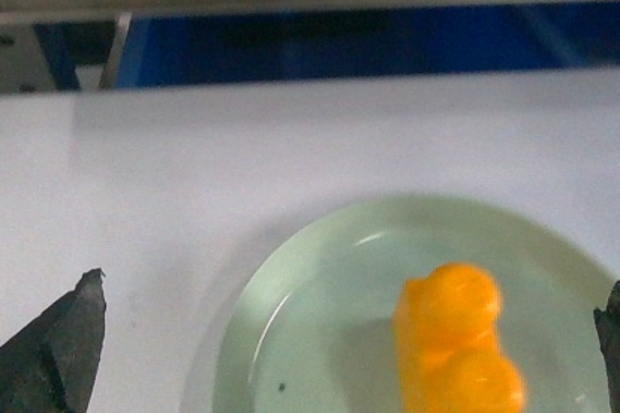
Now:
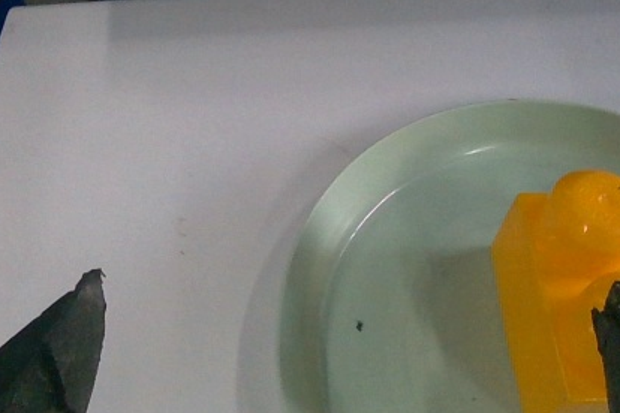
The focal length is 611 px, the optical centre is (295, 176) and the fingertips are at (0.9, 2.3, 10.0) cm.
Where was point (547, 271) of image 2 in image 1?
[425, 343]
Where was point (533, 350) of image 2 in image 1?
[418, 407]
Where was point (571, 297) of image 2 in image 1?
[441, 364]
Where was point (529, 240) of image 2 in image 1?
[413, 317]
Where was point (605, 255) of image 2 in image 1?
[465, 332]
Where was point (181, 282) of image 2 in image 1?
[133, 349]
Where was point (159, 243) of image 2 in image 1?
[113, 315]
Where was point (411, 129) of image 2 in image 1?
[329, 218]
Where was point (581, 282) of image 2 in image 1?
[448, 352]
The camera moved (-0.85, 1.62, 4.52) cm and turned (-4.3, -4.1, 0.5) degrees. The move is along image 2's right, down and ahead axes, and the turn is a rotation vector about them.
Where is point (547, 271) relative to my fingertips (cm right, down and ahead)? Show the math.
In image 1: (425, 343)
Lens distortion: small
Without the rotation = (425, 343) rotated by (4.3, 4.1, -0.5) degrees = (470, 296)
Shift in x = 470 - 547 = -77 px
Pixels from centre = 470 - 295 = 175 px
Depth = (focal length * move right - pixels from centre * move ahead) / shift = (611 * (-0.85) - 175 * 4.52) / (-77) = (-519.35 - 791) / (-77) = -1310.35 / (-77) = 17.0 cm
Right of the camera = (x - centre x) * depth / focal length = (547 - 295) * 17.0 / 611 = 7.0 cm
Down from the camera = (y - centre y) * depth / focal length = (271 - 176) * 17.0 / 611 = 2.6 cm
From the fingertips = (right, down, depth) - fingertips = (7.0, 2.6, 17.0) - (0.9, 2.3, 10.0) = (6.1, 0.3, 7.0) cm
Would closing now pinch that exact spot? no
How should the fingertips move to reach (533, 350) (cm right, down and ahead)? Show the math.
In image 1: (418, 407)
Lens distortion: small
Without the rotation = (418, 407) rotated by (4.3, 4.1, -0.5) degrees = (462, 358)
Shift in x = 462 - 533 = -71 px
Pixels from centre = 462 - 295 = 167 px
Depth = (focal length * move right - pixels from centre * move ahead) / shift = (611 * (-0.85) - 167 * 4.52) / (-71) = (-519.35 - 754.84) / (-71) = -1274.19 / (-71) = 17.9 cm
Right of the camera = (x - centre x) * depth / focal length = (533 - 295) * 17.9 / 611 = 7.0 cm
Down from the camera = (y - centre y) * depth / focal length = (350 - 176) * 17.9 / 611 = 5.1 cm
From the fingertips = (right, down, depth) - fingertips = (7.0, 5.1, 17.9) - (0.9, 2.3, 10.0) = (6.1, 2.8, 7.9) cm
Would closing now pinch that exact spot? no
